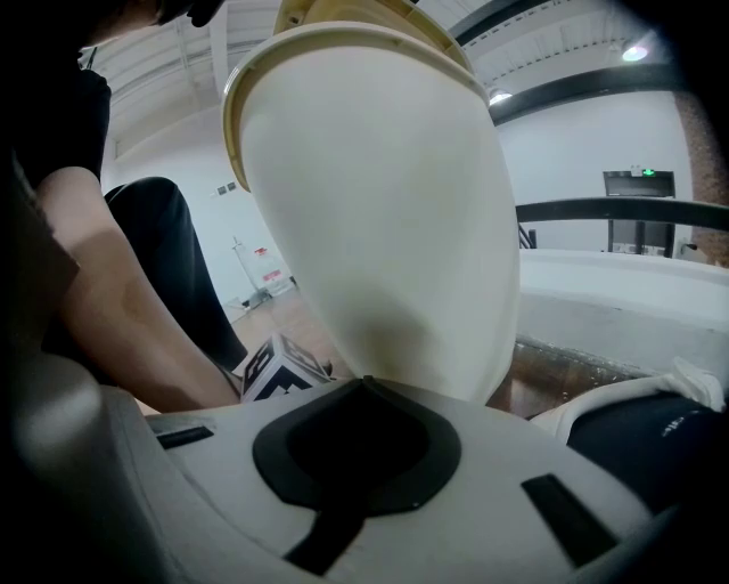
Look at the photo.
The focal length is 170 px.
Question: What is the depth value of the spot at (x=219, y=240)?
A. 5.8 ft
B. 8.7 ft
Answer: A

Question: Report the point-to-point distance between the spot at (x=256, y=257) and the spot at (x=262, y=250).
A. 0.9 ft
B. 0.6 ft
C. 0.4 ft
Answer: C

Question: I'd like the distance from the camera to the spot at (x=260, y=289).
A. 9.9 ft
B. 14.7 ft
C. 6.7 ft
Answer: C

